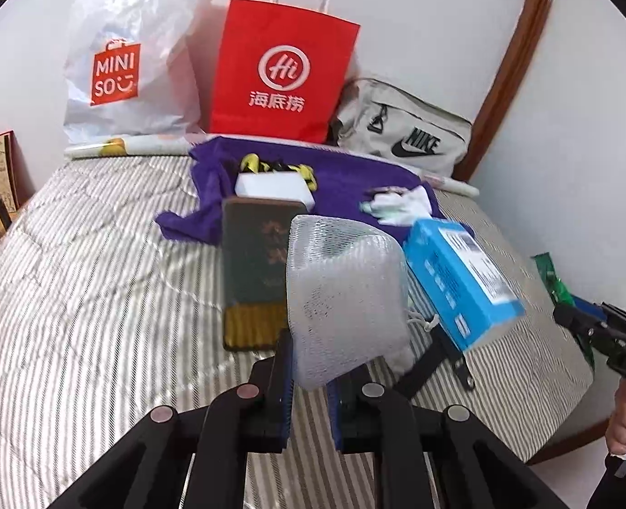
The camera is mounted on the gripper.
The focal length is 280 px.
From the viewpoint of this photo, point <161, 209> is 29.8 centimetres away.
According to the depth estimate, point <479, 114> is 65.7 centimetres from the camera.
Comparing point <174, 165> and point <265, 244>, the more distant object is point <174, 165>.
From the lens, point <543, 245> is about 53.7 centimetres away.
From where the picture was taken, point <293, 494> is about 13.3 centimetres away.
